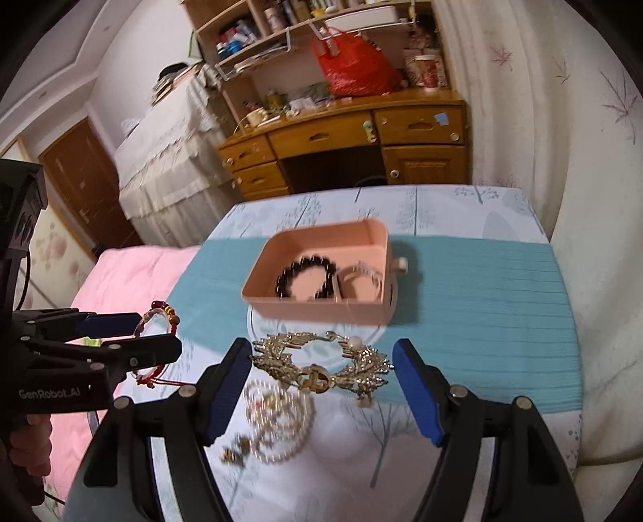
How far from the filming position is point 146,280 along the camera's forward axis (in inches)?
30.79

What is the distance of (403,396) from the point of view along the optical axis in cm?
20.2

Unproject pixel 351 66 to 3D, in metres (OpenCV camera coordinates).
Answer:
(0.116, -0.835, 0.703)

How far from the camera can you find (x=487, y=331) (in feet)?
0.686

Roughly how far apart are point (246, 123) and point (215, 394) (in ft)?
5.007

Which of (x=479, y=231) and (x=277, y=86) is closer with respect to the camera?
(x=479, y=231)

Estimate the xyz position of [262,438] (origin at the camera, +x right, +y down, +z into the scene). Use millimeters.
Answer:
(-63, 169, 211)

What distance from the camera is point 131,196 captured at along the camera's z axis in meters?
1.571

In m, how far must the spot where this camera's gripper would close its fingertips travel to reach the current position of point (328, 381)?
0.022

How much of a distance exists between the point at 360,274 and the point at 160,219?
74.20 inches

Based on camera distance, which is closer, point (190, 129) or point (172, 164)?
point (190, 129)

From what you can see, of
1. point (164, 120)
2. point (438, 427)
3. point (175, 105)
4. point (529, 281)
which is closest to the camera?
point (438, 427)

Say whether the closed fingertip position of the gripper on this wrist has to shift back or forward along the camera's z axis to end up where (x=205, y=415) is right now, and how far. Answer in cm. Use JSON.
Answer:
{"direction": "back", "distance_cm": 6.5}

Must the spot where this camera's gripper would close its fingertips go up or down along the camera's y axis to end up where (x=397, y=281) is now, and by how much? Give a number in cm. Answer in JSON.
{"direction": "up", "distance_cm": 3.1}

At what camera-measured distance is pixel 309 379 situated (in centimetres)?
11.5

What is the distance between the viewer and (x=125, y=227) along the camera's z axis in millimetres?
2468

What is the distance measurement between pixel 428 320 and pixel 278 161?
3.512 ft

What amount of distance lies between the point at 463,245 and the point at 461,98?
727mm

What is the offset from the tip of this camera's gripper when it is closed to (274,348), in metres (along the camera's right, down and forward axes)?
(-0.026, 0.001, -0.005)

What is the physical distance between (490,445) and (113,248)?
144.44 inches

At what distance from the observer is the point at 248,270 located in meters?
0.397

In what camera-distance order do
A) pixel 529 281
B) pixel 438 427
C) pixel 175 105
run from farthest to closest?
pixel 175 105 > pixel 529 281 > pixel 438 427

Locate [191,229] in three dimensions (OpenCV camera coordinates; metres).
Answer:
(-0.937, -0.338, 1.558)

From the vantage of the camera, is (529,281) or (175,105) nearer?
(529,281)

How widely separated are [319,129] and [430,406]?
40.66 inches

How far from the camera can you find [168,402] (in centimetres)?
6.4

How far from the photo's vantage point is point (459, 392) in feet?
0.234
